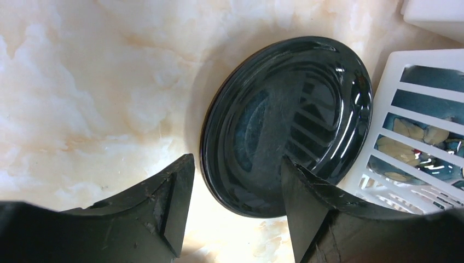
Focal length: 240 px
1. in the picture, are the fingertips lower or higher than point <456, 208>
higher
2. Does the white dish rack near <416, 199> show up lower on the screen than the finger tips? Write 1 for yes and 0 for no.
1
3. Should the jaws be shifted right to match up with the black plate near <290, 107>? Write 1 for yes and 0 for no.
1
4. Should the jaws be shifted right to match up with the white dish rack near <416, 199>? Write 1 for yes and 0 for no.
1
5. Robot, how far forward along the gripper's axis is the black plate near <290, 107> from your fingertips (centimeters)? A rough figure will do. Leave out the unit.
5
